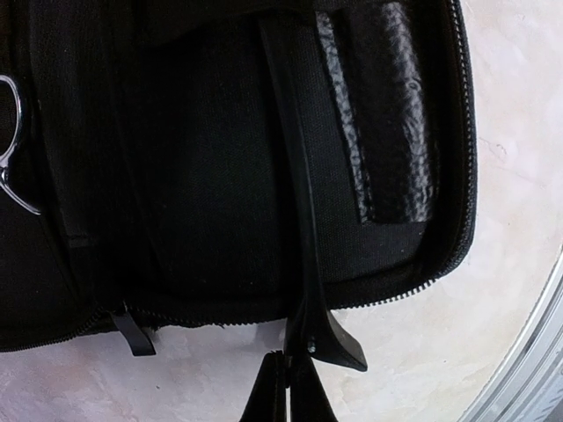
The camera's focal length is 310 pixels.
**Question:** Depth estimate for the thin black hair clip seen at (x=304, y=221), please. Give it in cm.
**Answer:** 8.0 centimetres

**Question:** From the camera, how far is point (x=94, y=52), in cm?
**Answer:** 6.2 centimetres

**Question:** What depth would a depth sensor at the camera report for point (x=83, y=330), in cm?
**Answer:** 8.2 centimetres

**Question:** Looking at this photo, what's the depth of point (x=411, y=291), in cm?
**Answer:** 9.5 centimetres

